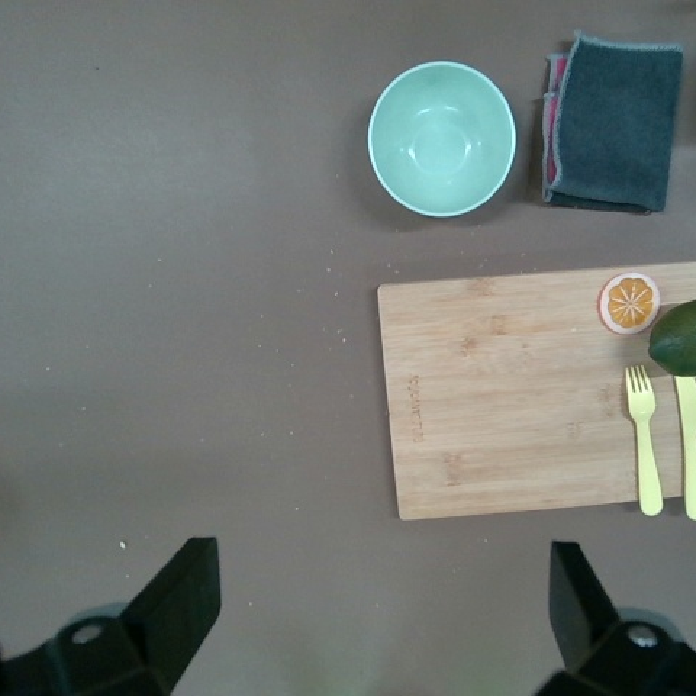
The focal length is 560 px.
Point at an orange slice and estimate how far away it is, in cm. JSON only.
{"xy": [628, 308], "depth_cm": 52.5}
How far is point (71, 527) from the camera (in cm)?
58.1
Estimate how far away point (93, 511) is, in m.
0.58
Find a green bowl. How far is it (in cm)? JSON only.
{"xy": [441, 126], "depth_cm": 48.9}
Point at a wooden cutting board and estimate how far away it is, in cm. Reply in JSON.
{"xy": [508, 416], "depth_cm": 55.1}
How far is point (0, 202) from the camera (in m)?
0.51
